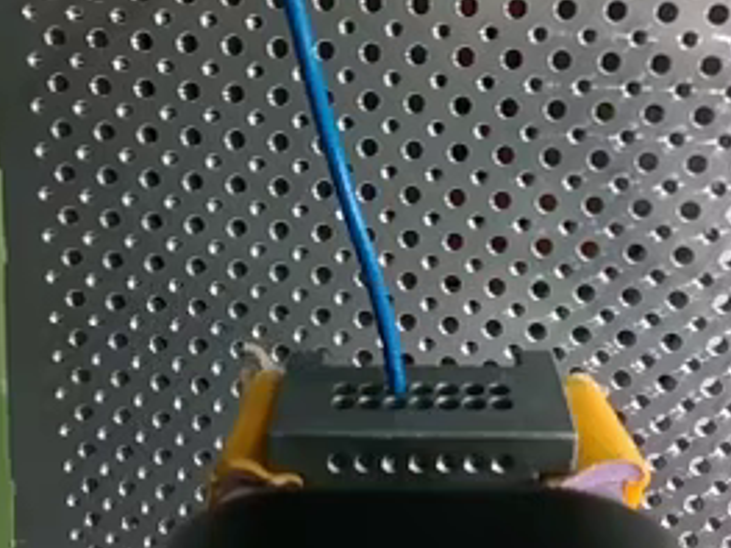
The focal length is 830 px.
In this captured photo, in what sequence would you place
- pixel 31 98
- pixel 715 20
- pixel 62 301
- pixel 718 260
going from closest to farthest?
pixel 715 20 < pixel 718 260 < pixel 31 98 < pixel 62 301

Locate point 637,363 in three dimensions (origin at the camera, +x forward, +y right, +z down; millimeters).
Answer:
(379, 125, 41)

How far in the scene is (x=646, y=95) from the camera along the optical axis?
0.344 m

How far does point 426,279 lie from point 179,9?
0.521 feet

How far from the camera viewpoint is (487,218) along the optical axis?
0.369m

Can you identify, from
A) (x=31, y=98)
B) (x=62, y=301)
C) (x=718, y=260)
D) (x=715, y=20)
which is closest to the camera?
(x=715, y=20)

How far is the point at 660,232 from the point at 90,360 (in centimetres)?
27.8

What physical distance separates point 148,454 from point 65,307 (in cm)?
8.5

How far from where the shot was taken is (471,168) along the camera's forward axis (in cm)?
36.4

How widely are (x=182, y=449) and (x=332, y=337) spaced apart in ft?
0.329

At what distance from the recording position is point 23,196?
402mm

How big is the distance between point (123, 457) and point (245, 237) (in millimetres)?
138

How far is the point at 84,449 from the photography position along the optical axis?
0.438 m

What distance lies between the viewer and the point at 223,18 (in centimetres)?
36.4

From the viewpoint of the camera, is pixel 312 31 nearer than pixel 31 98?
Yes

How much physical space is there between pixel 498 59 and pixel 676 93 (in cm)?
7.5

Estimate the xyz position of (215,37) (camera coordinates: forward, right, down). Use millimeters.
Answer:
(366, -64, -102)

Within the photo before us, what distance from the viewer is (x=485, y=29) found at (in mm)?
348

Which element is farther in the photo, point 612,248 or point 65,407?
point 65,407

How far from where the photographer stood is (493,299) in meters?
0.378

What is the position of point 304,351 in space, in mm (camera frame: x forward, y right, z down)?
(399, -29, 37)

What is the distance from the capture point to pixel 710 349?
370 mm

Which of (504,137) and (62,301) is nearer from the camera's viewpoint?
(504,137)
